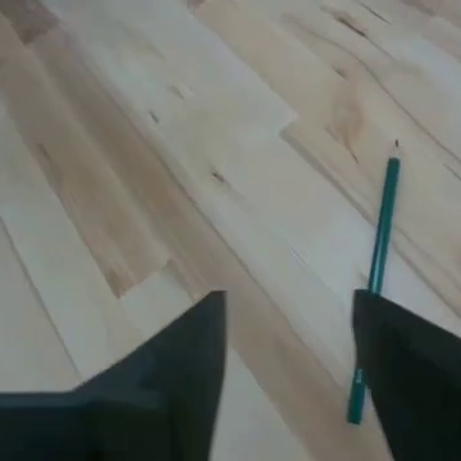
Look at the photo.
> Measure the gap from the fingertips to the green pencil at (374, 272). I need it in centimeters.
15 centimeters
